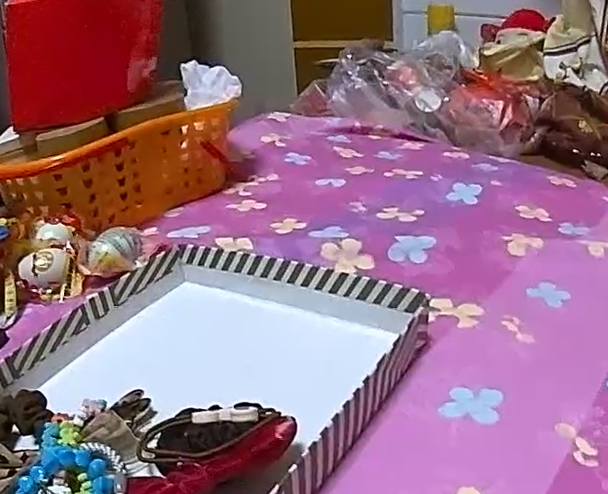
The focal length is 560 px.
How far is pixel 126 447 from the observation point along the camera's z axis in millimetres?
285

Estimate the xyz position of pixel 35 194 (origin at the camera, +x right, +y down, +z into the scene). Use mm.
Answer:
(-283, -71, 546)

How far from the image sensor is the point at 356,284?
1.265 ft

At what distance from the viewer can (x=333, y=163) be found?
78.5 cm

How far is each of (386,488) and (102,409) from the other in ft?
0.554

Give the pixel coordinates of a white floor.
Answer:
[253,339]

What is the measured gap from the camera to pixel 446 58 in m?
1.064

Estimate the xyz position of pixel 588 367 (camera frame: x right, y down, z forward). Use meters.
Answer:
(0.195, 0.072, 0.336)

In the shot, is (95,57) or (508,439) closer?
(508,439)

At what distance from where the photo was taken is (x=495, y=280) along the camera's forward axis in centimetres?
44.7

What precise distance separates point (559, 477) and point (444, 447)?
0.219 ft

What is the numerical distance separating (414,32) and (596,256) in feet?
3.346

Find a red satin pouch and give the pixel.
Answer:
(208, 483)

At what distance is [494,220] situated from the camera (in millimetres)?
574

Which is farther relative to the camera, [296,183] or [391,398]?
[296,183]

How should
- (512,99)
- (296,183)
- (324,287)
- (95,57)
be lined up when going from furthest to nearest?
(512,99) → (296,183) → (95,57) → (324,287)

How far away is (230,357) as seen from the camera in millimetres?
369

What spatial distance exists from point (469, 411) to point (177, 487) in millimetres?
173

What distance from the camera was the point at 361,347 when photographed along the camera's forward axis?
36.7 cm
